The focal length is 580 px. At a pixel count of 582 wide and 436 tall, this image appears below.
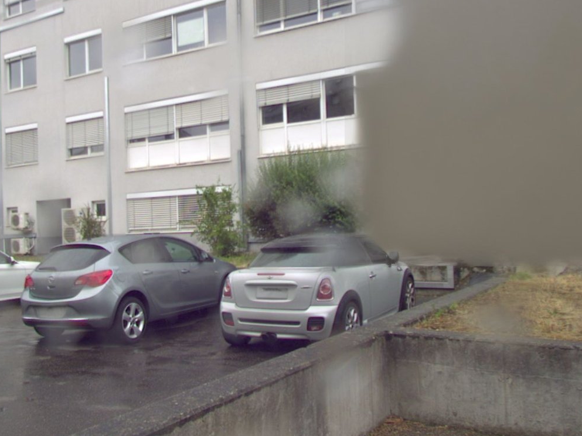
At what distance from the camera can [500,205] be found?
1590cm

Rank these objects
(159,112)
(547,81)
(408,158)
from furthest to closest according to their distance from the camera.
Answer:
1. (159,112)
2. (408,158)
3. (547,81)

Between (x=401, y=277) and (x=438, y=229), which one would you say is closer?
(x=401, y=277)

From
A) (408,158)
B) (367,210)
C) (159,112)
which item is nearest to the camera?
(367,210)

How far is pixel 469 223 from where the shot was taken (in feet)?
53.0

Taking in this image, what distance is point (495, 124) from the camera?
628 inches

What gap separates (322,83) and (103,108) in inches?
325

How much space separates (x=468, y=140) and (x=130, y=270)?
36.1 feet

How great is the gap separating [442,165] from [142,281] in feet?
34.6

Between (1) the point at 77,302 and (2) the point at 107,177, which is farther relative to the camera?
(2) the point at 107,177

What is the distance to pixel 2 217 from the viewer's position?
22.5 metres

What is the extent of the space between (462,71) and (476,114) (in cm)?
118

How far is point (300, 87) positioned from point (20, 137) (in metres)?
12.1

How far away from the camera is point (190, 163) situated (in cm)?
1939

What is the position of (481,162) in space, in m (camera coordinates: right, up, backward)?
(4.74, 1.39, -16.07)

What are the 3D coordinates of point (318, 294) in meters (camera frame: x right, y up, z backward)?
(0.27, -0.81, -6.47)

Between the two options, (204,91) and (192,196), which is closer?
(204,91)

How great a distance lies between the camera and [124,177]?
66.4 ft

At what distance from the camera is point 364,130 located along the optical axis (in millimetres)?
17282

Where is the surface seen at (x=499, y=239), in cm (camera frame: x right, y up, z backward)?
(473, -49, -1480)

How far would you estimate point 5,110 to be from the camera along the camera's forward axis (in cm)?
2258

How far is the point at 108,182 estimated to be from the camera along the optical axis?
20.6 metres

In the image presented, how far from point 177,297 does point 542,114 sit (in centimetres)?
1091
